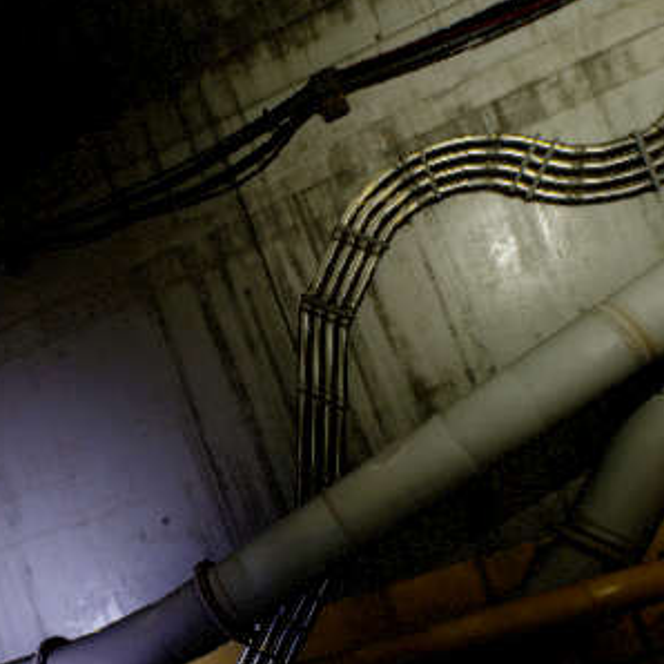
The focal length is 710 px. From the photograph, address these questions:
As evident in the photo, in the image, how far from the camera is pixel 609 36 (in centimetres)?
610

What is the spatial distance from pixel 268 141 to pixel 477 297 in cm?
208

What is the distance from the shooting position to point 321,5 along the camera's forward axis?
20.7 ft

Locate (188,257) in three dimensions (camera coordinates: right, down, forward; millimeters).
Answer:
(-1259, -608, 6113)

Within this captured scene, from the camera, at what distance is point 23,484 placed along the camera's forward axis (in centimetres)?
593

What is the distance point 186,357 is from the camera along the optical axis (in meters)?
5.99

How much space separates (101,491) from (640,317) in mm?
4209

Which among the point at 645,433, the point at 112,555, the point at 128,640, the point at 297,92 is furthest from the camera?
the point at 297,92

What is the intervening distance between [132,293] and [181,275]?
46cm

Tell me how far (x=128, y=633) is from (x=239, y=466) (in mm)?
1723

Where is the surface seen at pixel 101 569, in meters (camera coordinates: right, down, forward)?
(-2.03, 2.08, 5.78)

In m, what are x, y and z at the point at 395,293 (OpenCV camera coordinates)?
(0.44, -0.26, 5.95)

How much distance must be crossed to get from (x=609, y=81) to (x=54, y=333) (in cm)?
474

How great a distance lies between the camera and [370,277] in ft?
19.4

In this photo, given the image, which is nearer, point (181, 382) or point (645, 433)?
point (645, 433)

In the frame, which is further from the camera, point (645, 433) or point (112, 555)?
point (112, 555)

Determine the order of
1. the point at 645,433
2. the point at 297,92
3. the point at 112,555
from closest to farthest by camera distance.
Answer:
the point at 645,433
the point at 112,555
the point at 297,92

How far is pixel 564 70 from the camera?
609 centimetres

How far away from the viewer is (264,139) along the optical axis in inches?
244

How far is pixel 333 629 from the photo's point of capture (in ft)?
18.4

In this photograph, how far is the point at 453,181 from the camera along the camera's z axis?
597cm

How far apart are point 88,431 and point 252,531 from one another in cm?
171

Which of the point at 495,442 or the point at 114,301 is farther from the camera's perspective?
the point at 114,301
